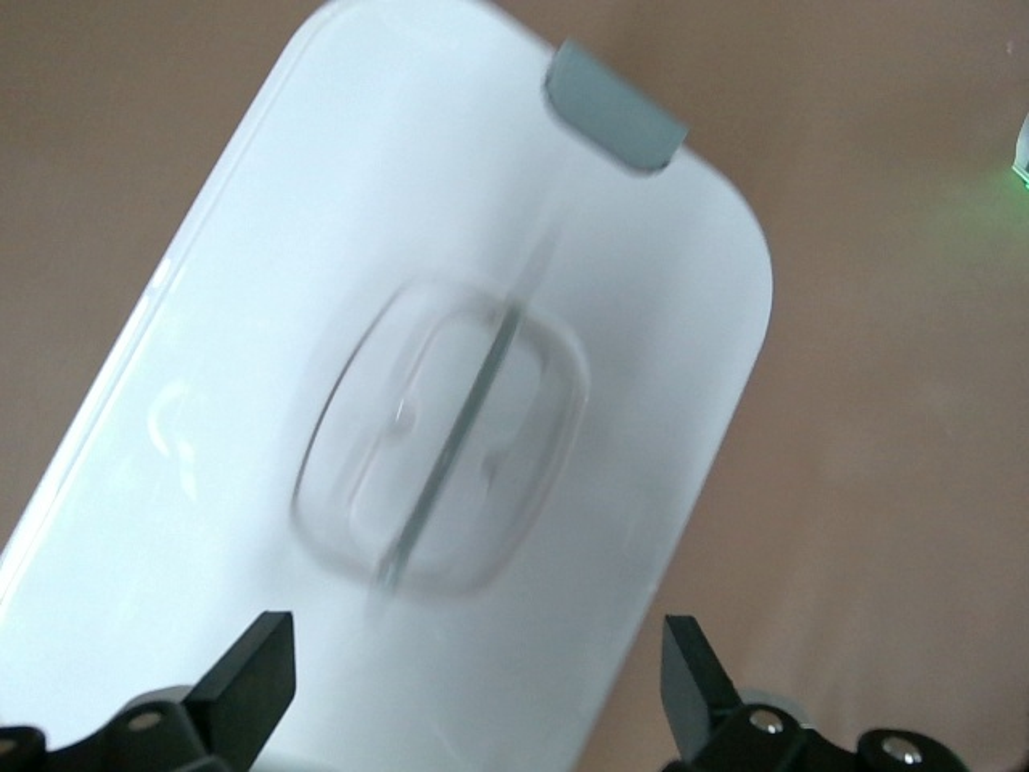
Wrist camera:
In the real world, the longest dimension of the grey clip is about 0.064 meters.
